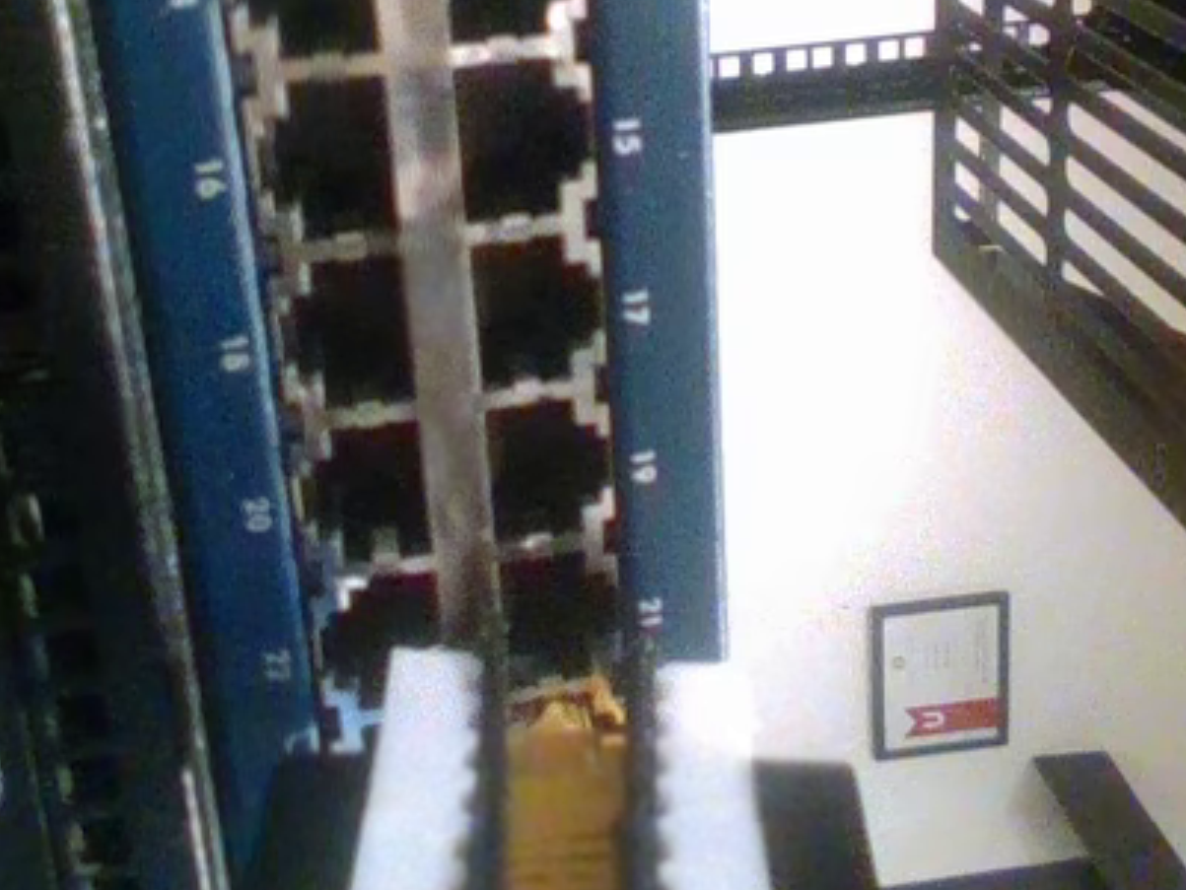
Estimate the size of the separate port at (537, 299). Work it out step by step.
True size ≈ 1.1 cm
Edge pixels: (532, 245), (545, 377)
Size in pixels = √((545 - 532)² + (377 - 245)²) = 133 px
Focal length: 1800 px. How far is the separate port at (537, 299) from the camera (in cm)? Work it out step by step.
Distance = focal length · true size / size in pixels = 1800 · 1.1 / 133 = 14.9 cm
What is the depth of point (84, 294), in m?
0.125
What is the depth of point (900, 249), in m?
4.192
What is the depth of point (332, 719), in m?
0.153
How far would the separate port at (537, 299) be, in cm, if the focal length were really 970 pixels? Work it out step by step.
Distance = focal length · true size / size in pixels = 970 · 1.1 / 133 = 8.0 cm
